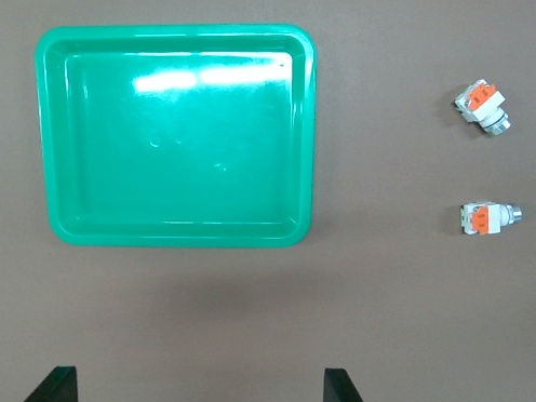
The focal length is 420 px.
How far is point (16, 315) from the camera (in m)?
0.589
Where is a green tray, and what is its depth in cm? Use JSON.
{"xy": [176, 135], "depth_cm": 53.2}
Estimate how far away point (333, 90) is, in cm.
51.3
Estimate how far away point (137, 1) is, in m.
0.502
